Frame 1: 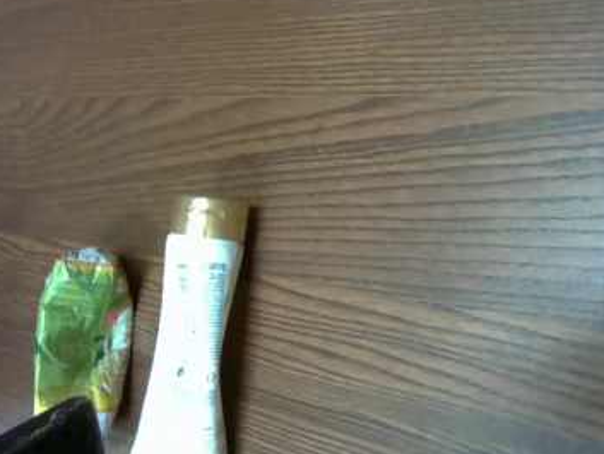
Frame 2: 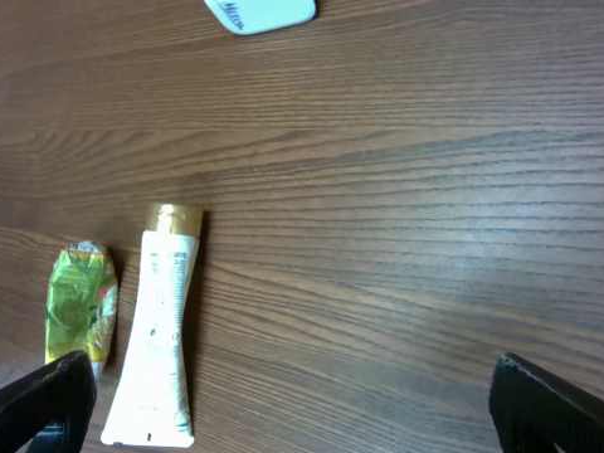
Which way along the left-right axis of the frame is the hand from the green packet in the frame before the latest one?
Right.
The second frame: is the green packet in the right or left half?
Left.
